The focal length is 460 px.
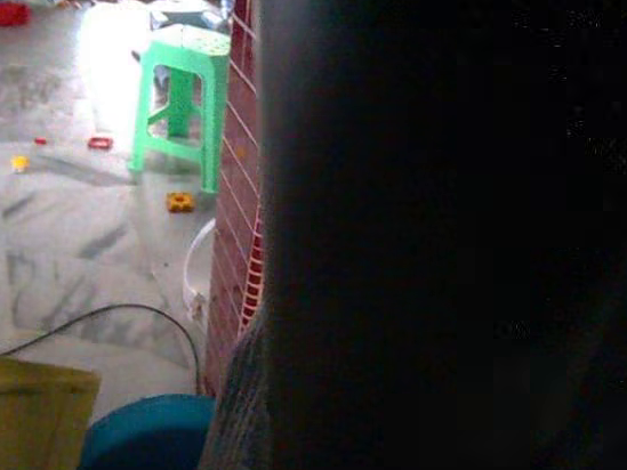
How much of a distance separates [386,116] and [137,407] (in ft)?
2.061

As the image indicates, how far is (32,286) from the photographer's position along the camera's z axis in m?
0.984

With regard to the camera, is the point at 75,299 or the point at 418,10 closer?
the point at 418,10

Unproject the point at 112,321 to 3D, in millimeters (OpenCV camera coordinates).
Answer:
(-419, 179, 954)

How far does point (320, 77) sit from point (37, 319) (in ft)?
3.463

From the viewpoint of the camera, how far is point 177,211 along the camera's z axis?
1267mm

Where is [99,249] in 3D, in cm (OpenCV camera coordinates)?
(-51.8, 3.4, 110.5)

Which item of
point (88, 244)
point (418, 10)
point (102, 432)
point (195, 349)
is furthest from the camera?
point (88, 244)

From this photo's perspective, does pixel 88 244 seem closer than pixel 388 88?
No

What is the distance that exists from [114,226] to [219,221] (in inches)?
26.60

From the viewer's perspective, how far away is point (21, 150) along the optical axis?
4.498ft

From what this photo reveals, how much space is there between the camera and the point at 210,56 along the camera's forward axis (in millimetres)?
1168

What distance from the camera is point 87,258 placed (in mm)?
1076

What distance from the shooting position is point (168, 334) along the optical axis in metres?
0.951

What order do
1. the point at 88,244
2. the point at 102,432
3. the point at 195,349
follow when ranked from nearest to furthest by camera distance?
1. the point at 102,432
2. the point at 195,349
3. the point at 88,244

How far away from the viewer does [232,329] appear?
2.166ft

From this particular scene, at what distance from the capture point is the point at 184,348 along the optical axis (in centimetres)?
93.5

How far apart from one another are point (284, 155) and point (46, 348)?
3.259ft

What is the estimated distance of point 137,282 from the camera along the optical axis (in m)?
1.047

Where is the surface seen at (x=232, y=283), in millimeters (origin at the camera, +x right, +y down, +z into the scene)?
(-110, 65, 618)

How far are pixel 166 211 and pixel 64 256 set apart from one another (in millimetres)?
283
